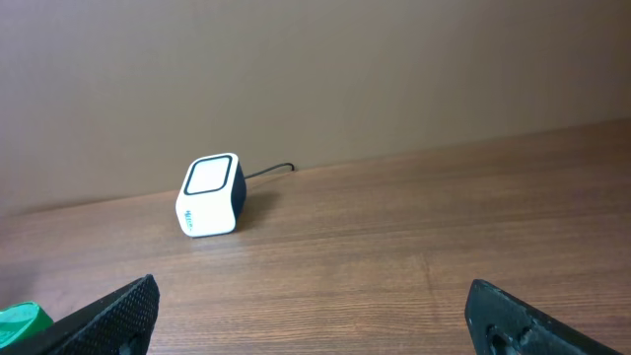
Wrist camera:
1. Could you work out how far sideways the hand needs to shift to line up with the green-lidded jar?
10.1 inches to the left
2. Quick one: depth of the green-lidded jar?
approximately 11.2 inches
